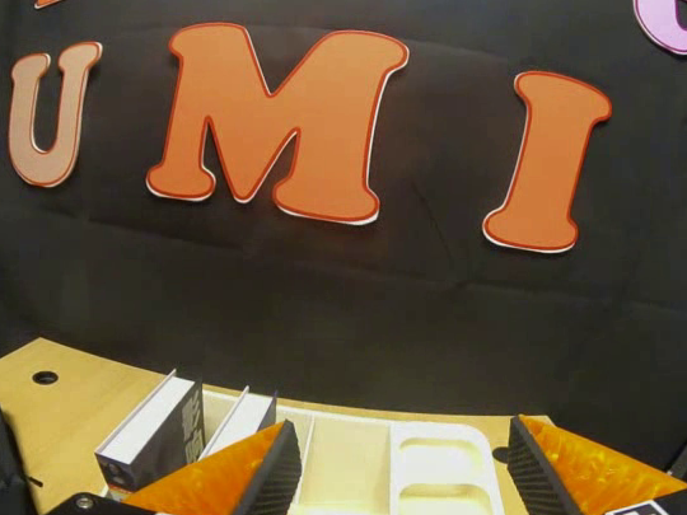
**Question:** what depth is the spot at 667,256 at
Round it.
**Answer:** 51 centimetres

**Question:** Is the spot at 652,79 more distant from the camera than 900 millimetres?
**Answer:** no

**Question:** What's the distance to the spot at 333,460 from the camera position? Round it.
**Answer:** 38 centimetres

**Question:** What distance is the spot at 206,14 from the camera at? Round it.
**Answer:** 49 centimetres

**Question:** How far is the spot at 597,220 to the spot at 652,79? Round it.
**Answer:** 28 centimetres

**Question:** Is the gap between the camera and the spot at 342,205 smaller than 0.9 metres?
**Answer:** yes

